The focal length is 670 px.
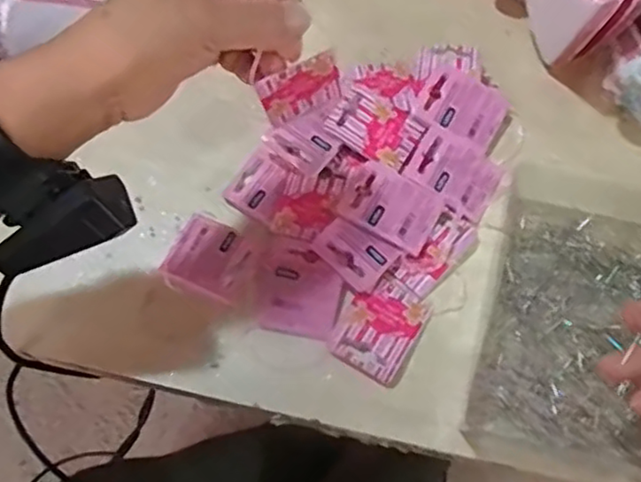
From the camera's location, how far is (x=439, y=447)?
38.9 cm

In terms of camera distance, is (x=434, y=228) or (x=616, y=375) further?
(x=434, y=228)

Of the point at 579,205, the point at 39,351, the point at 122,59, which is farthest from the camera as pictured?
the point at 579,205

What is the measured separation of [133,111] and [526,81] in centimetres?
30.1

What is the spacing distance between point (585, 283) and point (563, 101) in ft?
0.463

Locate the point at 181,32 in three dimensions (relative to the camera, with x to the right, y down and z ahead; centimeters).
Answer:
(-5.9, -8.8, 28.3)

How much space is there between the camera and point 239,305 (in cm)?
41.4

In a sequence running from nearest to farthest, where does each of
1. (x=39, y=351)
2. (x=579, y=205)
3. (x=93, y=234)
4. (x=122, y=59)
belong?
(x=122, y=59)
(x=93, y=234)
(x=39, y=351)
(x=579, y=205)

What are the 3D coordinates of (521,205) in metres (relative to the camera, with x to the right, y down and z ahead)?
(0.132, -0.024, 0.442)

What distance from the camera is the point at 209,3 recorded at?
28.7cm

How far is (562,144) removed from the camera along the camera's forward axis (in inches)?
18.44

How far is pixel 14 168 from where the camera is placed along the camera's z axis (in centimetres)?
29.6

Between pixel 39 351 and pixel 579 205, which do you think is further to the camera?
pixel 579 205

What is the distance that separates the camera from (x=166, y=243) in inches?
17.16

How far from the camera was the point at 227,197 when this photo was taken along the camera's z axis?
44.2 centimetres

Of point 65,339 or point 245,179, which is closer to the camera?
point 65,339

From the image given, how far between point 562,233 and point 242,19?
0.836 ft

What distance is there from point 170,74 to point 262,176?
0.153m

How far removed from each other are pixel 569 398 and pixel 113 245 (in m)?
0.299

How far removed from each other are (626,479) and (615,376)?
0.287ft

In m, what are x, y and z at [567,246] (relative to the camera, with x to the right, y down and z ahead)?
(0.158, 0.004, 0.432)

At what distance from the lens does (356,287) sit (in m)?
0.419

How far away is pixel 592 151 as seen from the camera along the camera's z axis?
0.466 metres
